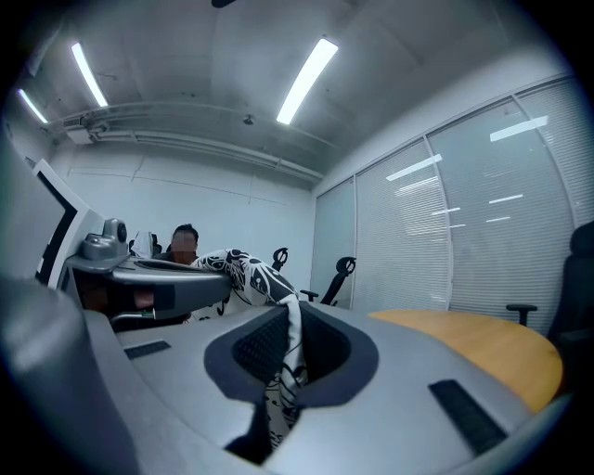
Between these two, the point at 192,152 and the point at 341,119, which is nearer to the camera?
the point at 341,119

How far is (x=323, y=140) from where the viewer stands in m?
2.026

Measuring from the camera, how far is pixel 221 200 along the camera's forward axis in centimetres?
232.9

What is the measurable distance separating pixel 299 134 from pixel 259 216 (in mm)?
1765

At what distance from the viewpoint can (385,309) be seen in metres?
1.202

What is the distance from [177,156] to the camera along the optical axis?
2032 mm

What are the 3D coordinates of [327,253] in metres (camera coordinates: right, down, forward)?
(0.477, 0.322, 2.281)

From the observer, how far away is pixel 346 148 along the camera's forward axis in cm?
213.4

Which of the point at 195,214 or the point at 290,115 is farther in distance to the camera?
the point at 195,214

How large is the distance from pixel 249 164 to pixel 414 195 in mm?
2856

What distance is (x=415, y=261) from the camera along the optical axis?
103.8 cm

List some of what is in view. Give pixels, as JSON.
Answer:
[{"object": "cushion", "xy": [242, 270]}]

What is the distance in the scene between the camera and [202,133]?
6.903 ft

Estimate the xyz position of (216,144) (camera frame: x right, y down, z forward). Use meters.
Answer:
(-1.339, -1.479, 1.869)

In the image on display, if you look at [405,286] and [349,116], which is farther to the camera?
[349,116]

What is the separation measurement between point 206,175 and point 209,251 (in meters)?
1.434

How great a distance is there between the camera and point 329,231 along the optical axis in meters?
2.333

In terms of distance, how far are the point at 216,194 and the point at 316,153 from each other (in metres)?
2.101
